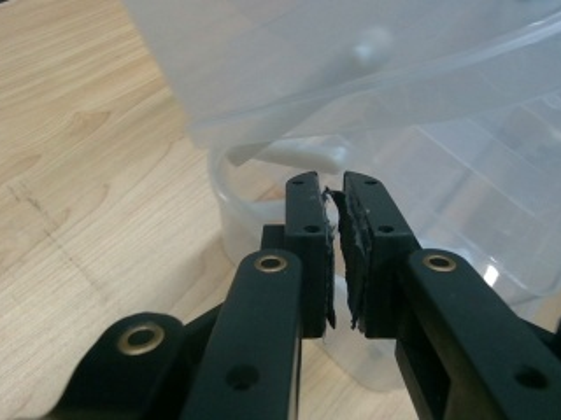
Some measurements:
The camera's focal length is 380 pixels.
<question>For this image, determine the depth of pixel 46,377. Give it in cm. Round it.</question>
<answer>Around 24 cm</answer>
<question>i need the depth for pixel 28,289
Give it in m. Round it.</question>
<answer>Around 0.26 m</answer>
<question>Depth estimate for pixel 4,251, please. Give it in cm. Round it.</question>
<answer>Around 27 cm</answer>
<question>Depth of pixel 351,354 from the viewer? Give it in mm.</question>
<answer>Around 255 mm</answer>
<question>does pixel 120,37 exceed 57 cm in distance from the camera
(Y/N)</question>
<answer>N</answer>
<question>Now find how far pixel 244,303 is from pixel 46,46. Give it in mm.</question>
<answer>Around 413 mm</answer>
